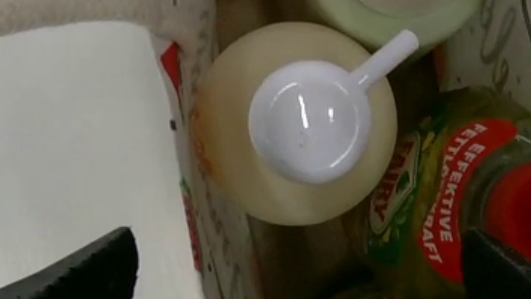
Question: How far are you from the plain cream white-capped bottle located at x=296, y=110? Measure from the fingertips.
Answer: 0.032 m

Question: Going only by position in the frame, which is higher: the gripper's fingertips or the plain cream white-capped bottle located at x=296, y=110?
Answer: the plain cream white-capped bottle located at x=296, y=110

